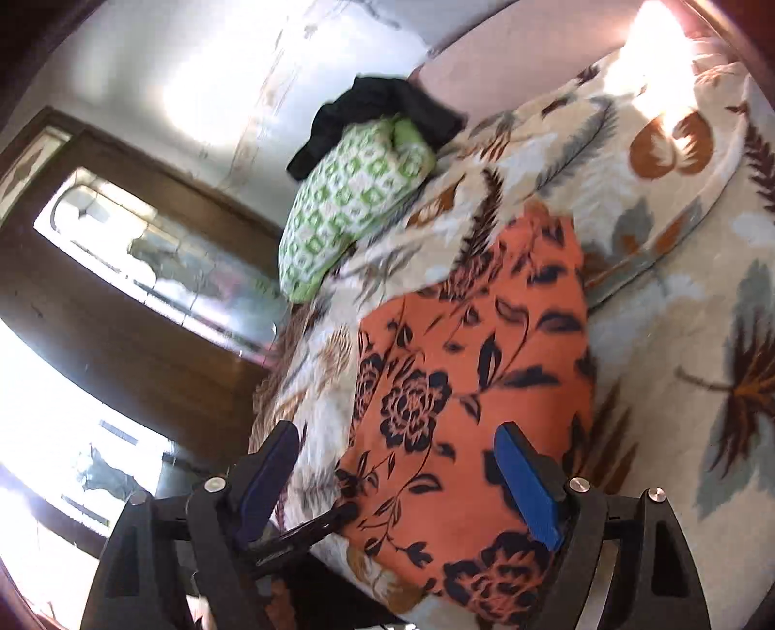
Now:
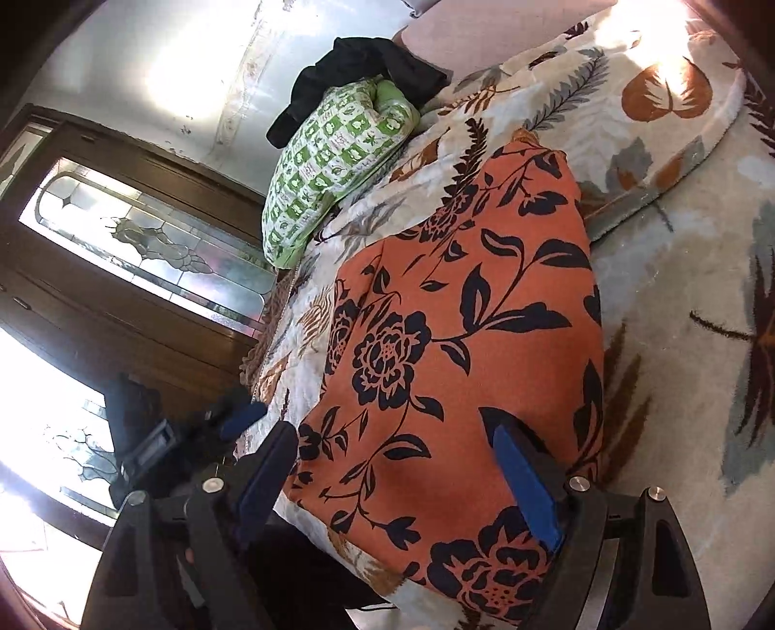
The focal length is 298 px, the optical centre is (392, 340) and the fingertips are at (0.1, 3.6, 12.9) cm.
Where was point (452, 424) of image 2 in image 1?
[464, 464]
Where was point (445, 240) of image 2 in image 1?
[464, 305]
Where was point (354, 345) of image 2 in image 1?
[381, 395]
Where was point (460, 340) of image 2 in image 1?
[475, 396]
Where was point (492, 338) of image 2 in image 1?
[499, 394]
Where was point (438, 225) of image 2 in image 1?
[456, 288]
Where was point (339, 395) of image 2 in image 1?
[368, 440]
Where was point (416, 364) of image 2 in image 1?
[438, 415]
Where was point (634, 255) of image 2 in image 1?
[630, 319]
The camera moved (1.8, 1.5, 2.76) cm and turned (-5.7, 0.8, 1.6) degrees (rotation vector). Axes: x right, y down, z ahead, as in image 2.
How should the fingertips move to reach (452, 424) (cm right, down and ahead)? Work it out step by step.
In image 1: (464, 464)
Lens distortion: too large to triangulate
Depth by eye ≈ 13.4 cm
Right of the camera ≈ 2.8 cm
Down from the camera ≈ 3.9 cm
Offset = (right, down, depth) - fingertips = (2.8, 3.9, 13.4) - (0.1, 3.6, 12.9) = (2.7, 0.3, 0.5) cm
Between the fingers? maybe
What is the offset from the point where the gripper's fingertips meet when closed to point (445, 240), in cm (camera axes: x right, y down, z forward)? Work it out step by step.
In image 1: (464, 305)
Lens distortion: too large to triangulate
Depth by eye ≈ 19.8 cm
Right of the camera ≈ 3.7 cm
Down from the camera ≈ -7.0 cm
Offset = (right, down, depth) - fingertips = (3.7, -7.0, 19.8) - (0.1, 3.6, 12.9) = (3.6, -10.6, 6.9) cm
Between the fingers? no
